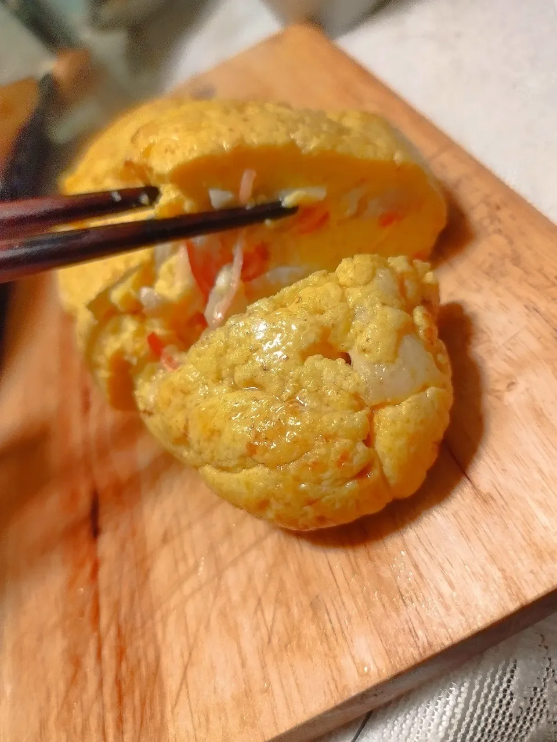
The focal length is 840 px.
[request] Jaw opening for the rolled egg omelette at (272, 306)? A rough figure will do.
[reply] 9 cm
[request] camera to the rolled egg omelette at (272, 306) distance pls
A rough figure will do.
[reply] 20 cm
